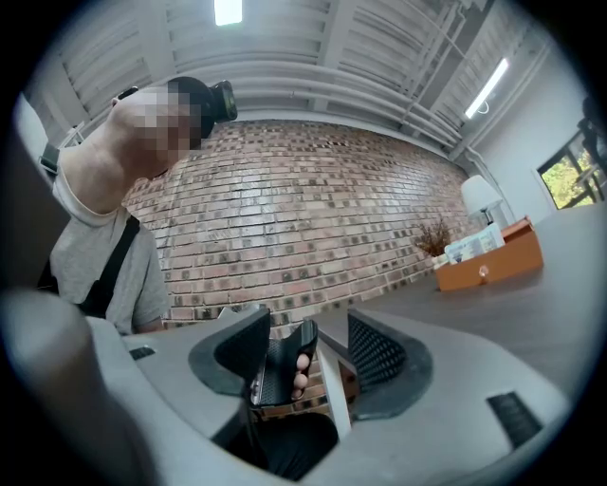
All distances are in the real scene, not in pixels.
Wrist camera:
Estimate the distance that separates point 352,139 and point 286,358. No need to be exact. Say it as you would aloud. One hundred sixty centimetres
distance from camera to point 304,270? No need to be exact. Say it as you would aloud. Sixty-three centimetres
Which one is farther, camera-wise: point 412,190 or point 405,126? Point 405,126
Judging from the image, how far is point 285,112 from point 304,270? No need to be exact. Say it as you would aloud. One hundred fifty-eight centimetres
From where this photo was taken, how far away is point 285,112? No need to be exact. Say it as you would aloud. One hundred eighteen centimetres
